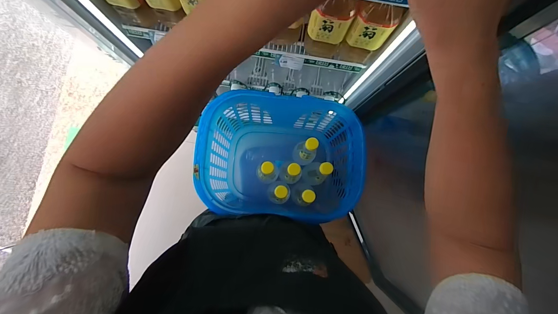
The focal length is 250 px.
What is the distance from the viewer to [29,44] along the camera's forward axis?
142.4 cm

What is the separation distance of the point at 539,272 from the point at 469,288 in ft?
1.41

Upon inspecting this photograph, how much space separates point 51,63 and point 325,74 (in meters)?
1.58

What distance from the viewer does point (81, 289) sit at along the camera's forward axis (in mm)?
184

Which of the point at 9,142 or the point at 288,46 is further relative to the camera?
the point at 9,142

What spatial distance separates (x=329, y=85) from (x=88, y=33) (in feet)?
2.12

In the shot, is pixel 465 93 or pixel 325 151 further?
pixel 325 151

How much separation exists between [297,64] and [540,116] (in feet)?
1.66

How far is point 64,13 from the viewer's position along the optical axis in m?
0.50

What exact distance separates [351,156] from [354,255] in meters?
0.87

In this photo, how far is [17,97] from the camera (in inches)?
53.82

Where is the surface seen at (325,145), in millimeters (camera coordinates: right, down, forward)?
(153, -37, 834)

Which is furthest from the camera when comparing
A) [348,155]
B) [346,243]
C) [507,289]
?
[346,243]

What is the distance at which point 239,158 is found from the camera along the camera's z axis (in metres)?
0.84

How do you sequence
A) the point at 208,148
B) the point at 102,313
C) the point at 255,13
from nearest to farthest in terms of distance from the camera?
1. the point at 255,13
2. the point at 102,313
3. the point at 208,148

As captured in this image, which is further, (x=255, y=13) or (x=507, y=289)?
(x=507, y=289)

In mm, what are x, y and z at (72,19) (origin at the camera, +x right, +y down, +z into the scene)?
(-418, -277, 515)

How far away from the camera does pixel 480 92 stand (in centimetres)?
21.2

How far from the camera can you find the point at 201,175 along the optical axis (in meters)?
0.59

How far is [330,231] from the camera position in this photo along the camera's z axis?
4.543 feet

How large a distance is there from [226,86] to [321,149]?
0.39 m

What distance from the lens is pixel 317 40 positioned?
0.55 metres

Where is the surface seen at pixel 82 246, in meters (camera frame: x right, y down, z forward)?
(-0.152, 0.069, 0.197)
